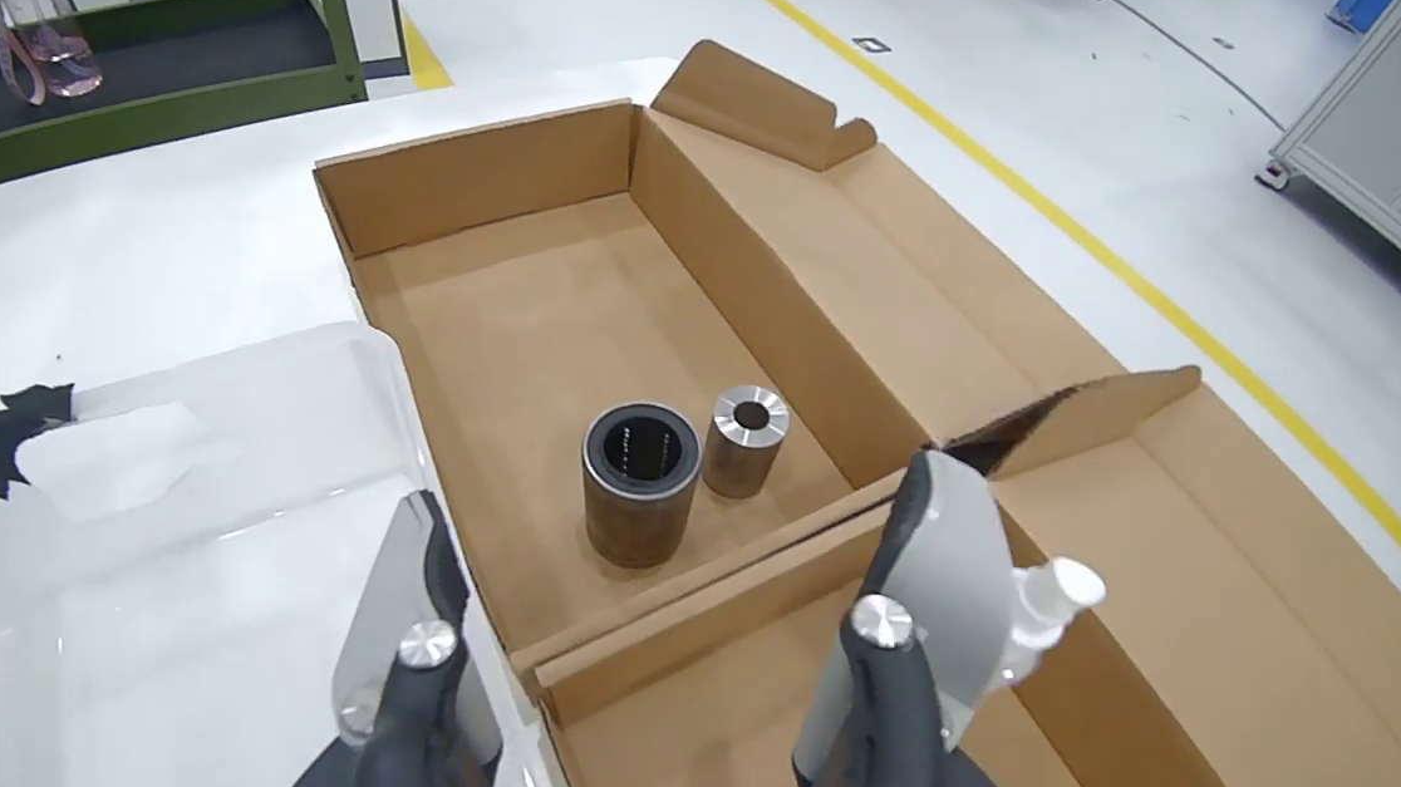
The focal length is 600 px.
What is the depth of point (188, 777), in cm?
24.3
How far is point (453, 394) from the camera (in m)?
0.347
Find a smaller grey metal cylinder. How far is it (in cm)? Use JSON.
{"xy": [747, 438], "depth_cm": 29.1}
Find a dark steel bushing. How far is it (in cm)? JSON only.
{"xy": [638, 486], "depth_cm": 25.0}
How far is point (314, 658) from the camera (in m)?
0.272
